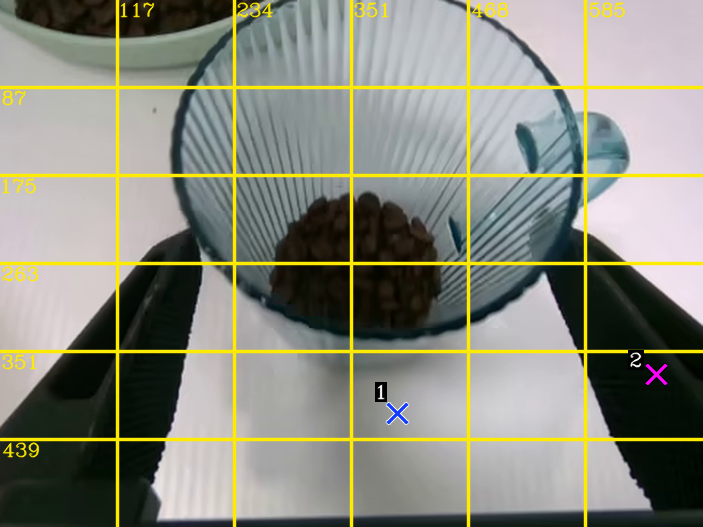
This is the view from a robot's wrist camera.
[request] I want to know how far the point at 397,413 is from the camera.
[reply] About 18.3 centimetres
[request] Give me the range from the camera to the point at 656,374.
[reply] About 8.2 centimetres
